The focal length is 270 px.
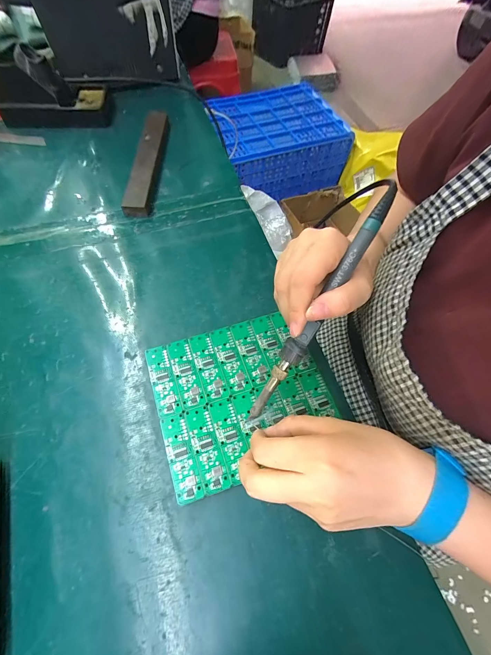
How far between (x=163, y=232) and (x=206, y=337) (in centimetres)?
16.3

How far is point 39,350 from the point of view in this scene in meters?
0.262

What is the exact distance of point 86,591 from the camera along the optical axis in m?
0.175

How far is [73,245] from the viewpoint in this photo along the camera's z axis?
12.79 inches

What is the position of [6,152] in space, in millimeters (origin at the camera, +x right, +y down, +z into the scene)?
(-344, -247, 397)

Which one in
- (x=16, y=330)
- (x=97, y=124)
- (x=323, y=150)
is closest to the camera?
(x=16, y=330)

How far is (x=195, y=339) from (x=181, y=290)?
7.1cm

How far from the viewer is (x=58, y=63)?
1.421 feet

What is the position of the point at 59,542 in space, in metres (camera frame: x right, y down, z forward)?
(-0.140, 0.163, 0.187)

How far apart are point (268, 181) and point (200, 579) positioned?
1.141m

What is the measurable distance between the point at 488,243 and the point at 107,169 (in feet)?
1.446

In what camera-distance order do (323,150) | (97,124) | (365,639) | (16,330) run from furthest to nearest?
(323,150) > (97,124) > (16,330) > (365,639)

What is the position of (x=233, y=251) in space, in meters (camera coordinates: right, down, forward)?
(-0.016, -0.089, 0.337)

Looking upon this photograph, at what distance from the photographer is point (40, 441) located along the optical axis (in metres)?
0.221

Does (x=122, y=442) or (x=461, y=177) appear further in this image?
(x=122, y=442)

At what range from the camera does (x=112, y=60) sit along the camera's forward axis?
47.6cm

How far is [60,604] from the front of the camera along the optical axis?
6.73 inches

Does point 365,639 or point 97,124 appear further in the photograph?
point 97,124

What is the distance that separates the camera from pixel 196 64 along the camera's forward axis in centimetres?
113.3

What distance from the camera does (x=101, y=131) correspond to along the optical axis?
0.432 m

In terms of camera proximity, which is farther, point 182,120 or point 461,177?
point 182,120

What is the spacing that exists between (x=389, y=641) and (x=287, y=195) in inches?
48.02

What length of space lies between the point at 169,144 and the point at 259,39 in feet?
7.179
